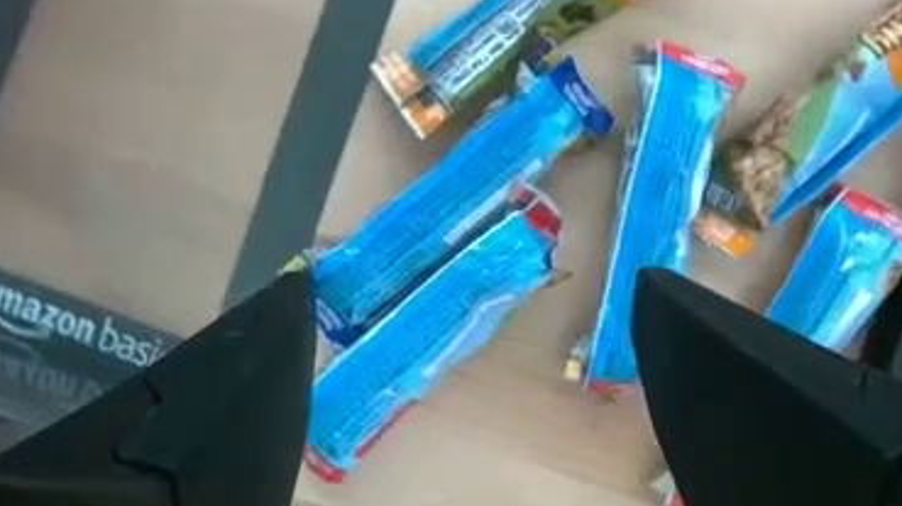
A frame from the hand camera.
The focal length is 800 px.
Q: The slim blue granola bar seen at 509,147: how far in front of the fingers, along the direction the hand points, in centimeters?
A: ~17.6 centimeters
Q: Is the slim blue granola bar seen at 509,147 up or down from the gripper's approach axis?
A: down
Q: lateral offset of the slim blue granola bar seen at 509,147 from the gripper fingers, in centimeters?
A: right by 2.2 centimeters
